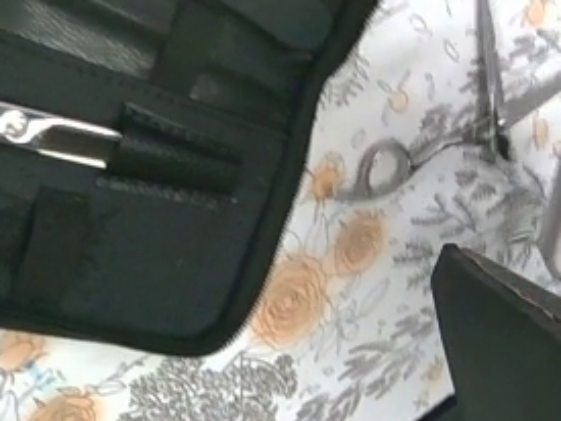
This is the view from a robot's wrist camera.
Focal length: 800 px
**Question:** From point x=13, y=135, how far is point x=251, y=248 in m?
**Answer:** 0.106

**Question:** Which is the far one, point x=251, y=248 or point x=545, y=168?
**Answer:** point x=545, y=168

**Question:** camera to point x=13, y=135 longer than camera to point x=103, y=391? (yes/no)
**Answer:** no

